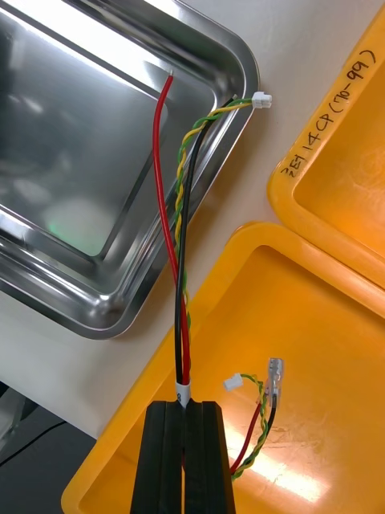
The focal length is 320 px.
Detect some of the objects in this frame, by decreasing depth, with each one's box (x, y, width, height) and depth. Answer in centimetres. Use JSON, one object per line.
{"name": "orange plastic tray", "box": [63, 223, 322, 291], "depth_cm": 27.4}
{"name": "silver metal tray", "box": [0, 0, 258, 339], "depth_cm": 25.2}
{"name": "orange plastic tray", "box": [269, 8, 116, 280], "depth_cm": 25.0}

